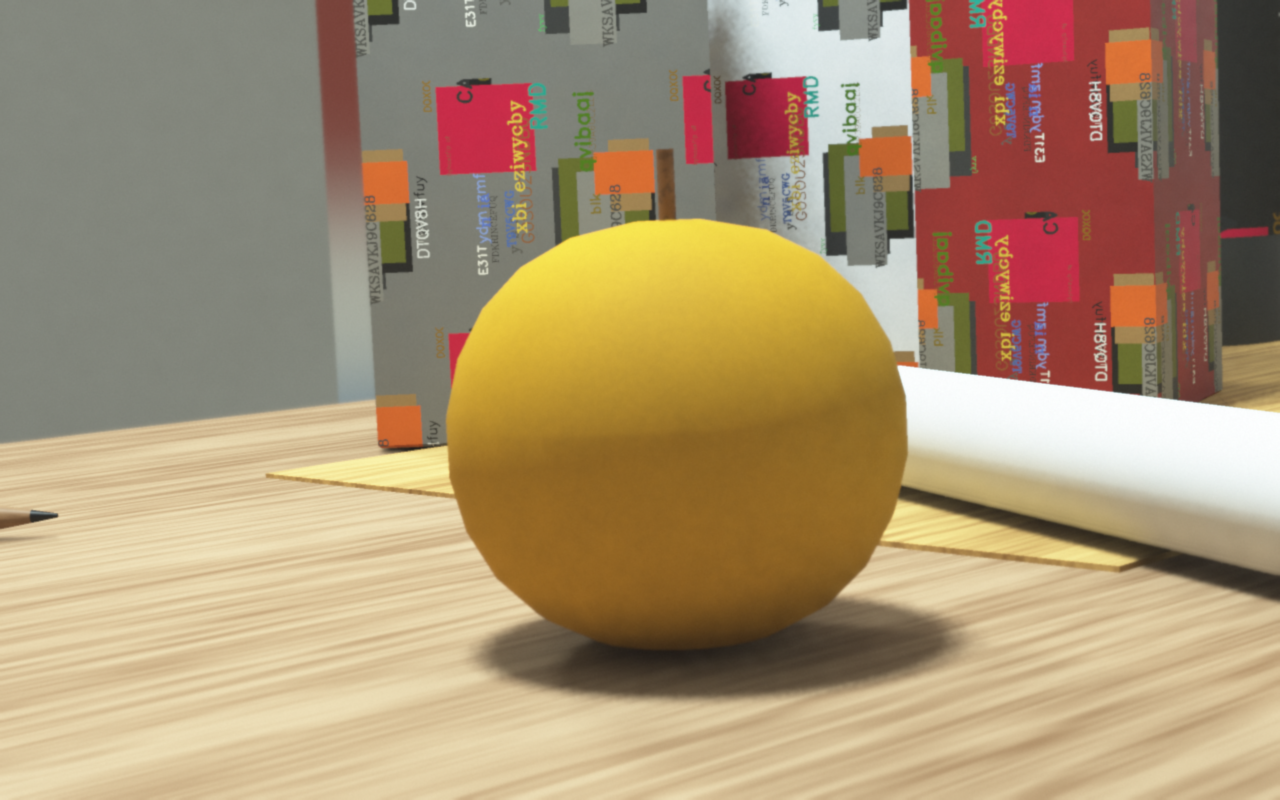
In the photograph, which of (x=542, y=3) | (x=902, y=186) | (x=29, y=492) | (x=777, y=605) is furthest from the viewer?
(x=902, y=186)

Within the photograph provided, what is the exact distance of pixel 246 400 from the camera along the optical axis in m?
5.869

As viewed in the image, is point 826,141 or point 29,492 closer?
point 29,492

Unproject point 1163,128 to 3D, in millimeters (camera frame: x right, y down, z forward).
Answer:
(136, -71, 528)

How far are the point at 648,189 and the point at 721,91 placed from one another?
10.4 centimetres

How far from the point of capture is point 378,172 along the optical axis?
1.759 ft

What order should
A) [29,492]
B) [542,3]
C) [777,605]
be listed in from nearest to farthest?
1. [777,605]
2. [29,492]
3. [542,3]

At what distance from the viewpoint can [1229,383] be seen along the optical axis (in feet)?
2.025

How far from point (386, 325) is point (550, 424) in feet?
0.924

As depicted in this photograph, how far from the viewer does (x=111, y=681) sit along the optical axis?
0.942 feet

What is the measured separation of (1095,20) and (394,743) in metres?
0.341

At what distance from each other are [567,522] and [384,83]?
0.291 metres

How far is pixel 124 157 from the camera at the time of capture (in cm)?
541.0

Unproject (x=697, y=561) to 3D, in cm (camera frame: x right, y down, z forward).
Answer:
(0.7, 2.1, 26.5)

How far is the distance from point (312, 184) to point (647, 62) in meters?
5.721

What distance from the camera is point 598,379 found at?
0.263 metres

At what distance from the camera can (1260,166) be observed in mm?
750

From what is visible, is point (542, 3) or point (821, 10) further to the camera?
point (821, 10)

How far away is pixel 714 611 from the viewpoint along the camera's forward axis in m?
0.271

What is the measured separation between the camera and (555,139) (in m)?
0.535

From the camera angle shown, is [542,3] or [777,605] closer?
[777,605]

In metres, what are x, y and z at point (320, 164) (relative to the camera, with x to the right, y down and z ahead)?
(-0.971, -0.715, 6.173)

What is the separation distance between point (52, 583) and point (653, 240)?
15.2 centimetres
